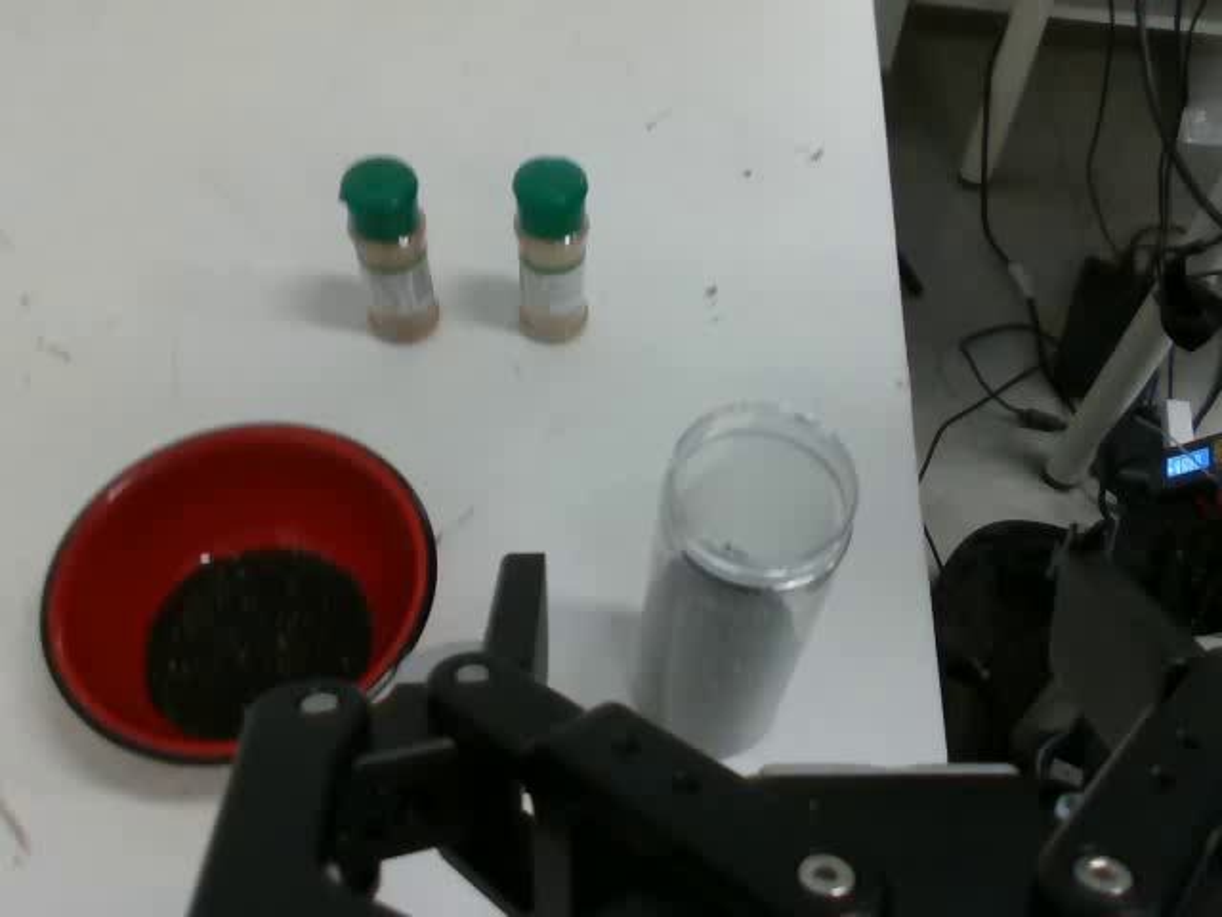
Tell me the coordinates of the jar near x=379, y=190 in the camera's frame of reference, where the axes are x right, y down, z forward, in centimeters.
(-10.8, -12.4, 53.7)
